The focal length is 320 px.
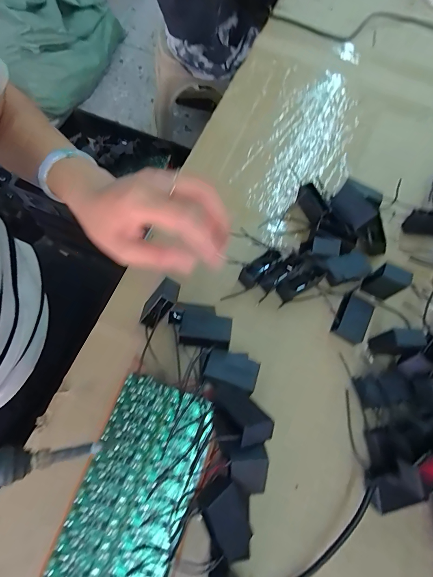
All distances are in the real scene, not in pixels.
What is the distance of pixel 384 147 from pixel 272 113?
20.0 cm

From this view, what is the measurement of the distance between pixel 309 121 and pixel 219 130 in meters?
0.133

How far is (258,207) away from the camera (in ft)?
1.341

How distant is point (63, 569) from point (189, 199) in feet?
0.949

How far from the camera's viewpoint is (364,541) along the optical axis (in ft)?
0.977

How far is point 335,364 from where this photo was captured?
341mm

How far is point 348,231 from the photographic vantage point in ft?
1.230

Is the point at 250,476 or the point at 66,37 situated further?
the point at 66,37

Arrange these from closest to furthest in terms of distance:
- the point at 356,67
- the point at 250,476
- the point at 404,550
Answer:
the point at 250,476 < the point at 404,550 < the point at 356,67

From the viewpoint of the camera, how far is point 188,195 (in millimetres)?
230

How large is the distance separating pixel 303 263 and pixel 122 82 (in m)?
1.645

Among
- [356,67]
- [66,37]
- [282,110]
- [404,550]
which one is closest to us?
[404,550]

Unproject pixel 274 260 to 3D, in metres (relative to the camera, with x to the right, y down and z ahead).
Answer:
(0.061, -0.030, 0.348)

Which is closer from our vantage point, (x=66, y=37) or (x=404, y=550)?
(x=404, y=550)

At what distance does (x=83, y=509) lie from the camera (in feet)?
0.821

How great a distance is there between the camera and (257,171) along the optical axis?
43.0 centimetres

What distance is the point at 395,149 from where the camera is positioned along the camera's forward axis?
0.526 meters

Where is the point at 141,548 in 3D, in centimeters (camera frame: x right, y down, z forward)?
(-5.8, 20.0, 24.5)

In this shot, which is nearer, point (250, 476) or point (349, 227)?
point (250, 476)

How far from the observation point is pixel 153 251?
0.263 m

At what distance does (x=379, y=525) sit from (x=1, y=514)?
334 millimetres

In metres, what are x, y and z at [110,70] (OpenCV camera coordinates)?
(-0.531, -1.083, 1.544)

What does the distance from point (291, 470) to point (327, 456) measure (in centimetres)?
3.8
